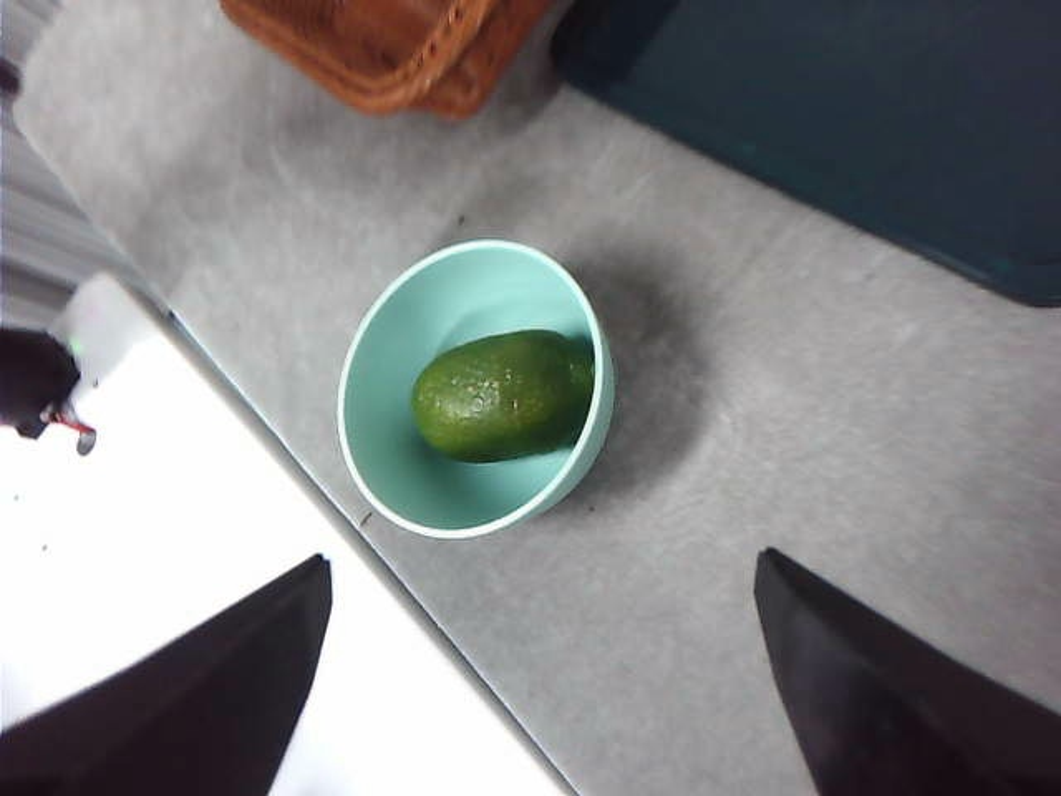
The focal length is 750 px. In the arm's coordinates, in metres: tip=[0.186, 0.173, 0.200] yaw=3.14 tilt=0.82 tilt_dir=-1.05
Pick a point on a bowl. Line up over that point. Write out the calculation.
Bowl: pixel (385, 436)
Where the gripper would land: (774, 614)
Gap right in the picture ≈ -0.145 m
Gap up in the picture ≈ 0.072 m
Picture right, in the arm's axes = (cos(yaw), sin(yaw)) = (cos(3.14), sin(3.14)) = (-1.000, 0.002)
Picture up, in the arm's axes = (-sin(yaw), cos(yaw)) = (-0.002, -1.000)
Move = gap right * picture right + gap up * picture up = -0.145 * (-1.000, 0.002) + 0.072 * (-0.002, -1.000) = (0.145, -0.072) m
Target = tip + move = (0.186, 0.173) + (0.145, -0.072) = (0.331, 0.101) m
Distance to move = sqrt(0.145^2 + (-0.072)^2) = 0.162 m
Lined up before moving (within 0.02 m)? 0.162 >= 0.02, so no
